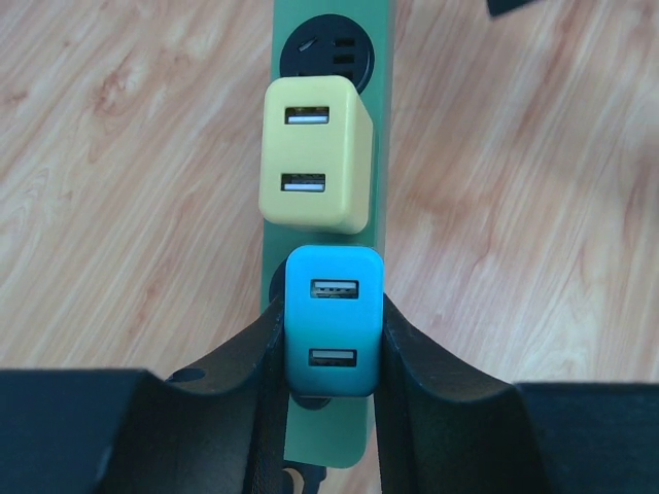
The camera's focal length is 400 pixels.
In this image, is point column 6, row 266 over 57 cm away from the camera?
no
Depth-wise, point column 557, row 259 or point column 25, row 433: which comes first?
point column 25, row 433
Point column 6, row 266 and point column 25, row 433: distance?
31.5 cm
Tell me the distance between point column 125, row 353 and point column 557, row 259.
29.9 cm
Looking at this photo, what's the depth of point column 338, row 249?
10.5 cm
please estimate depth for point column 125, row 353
26.1 cm
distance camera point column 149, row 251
27.6 cm
